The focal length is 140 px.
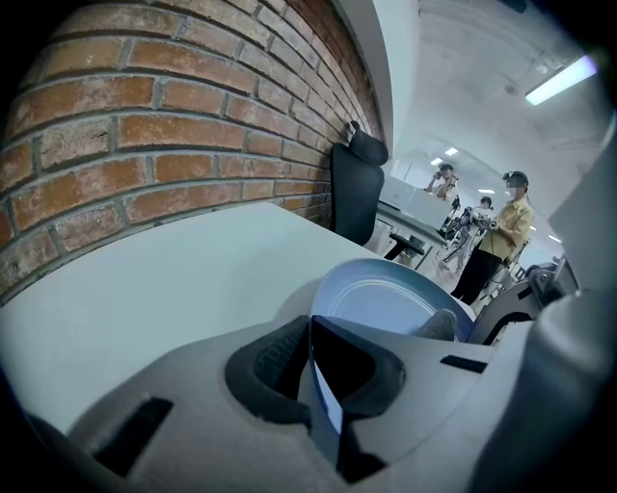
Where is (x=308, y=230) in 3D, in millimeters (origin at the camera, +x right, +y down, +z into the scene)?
(1, -35, 334)

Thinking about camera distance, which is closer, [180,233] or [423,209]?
[180,233]

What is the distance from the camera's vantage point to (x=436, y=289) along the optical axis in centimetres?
16.8

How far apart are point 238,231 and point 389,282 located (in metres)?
0.274

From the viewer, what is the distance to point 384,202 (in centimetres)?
129.9

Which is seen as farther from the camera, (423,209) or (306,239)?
(423,209)

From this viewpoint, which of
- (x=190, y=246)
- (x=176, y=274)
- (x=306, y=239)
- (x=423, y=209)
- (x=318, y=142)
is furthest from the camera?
(x=423, y=209)

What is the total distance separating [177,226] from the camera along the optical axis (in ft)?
0.694

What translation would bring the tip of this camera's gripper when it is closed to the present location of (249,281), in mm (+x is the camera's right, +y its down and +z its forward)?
(-85, -7, 69)

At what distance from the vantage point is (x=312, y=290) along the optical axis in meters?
0.194

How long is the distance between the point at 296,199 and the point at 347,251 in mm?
345

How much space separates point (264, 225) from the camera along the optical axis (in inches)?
11.89

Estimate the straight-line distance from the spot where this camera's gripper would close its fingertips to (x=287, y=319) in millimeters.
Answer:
60

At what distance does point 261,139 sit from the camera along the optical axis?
11.75 inches

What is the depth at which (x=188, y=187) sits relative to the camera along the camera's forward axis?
22.0cm

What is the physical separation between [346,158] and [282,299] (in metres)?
0.704

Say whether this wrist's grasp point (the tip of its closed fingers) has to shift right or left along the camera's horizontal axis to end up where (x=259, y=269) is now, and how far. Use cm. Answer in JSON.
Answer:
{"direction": "left", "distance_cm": 7.7}

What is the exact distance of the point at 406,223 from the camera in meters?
0.931

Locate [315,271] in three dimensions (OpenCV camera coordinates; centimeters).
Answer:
(1.1, 4.0, 22.7)

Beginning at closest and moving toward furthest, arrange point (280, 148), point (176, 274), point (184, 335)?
point (184, 335), point (176, 274), point (280, 148)

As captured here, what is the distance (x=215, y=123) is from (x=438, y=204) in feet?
5.403

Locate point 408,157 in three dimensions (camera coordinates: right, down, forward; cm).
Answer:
(186.7, -166.2, 217.5)

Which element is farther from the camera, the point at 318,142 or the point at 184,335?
the point at 318,142

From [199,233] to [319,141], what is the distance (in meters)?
0.517

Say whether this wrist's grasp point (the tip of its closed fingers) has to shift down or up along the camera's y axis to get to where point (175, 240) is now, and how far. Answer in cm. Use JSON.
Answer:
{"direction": "up", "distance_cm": 6.3}

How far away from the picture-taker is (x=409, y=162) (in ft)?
7.213

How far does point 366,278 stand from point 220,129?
0.369 m
